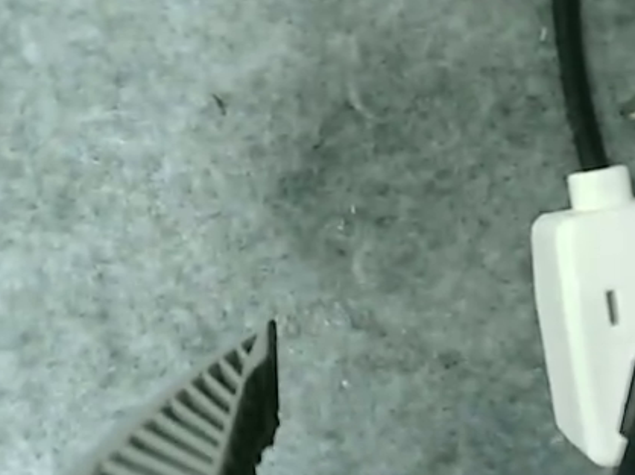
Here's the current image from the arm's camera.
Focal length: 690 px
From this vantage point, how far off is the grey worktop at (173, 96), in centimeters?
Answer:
It's 11.0 cm away.
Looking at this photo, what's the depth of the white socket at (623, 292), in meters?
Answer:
Its depth is about 0.108 m.
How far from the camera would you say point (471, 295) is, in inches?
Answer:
Roughly 4.8 in from the viewpoint.
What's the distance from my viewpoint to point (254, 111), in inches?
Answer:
Its depth is about 4.4 in.
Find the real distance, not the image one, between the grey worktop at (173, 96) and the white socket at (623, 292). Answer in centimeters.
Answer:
That's roughly 7.8 cm.
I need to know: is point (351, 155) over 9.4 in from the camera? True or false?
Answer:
false
